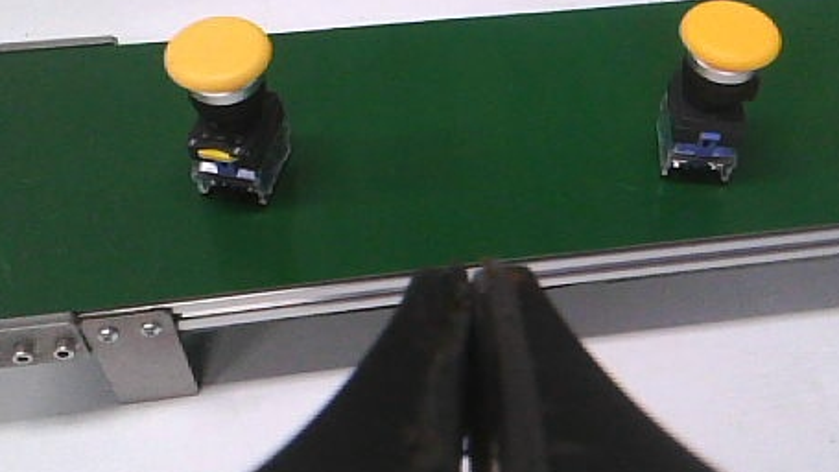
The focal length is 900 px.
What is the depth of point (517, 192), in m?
0.385
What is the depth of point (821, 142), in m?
0.409
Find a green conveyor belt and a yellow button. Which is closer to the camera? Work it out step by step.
Green conveyor belt: pixel (471, 141), depth ≈ 40.4 cm
Yellow button: pixel (216, 54), depth ≈ 33.1 cm
Compare the depths: 33.1 < 40.4
Closer to the camera: yellow button
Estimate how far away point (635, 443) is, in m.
0.075
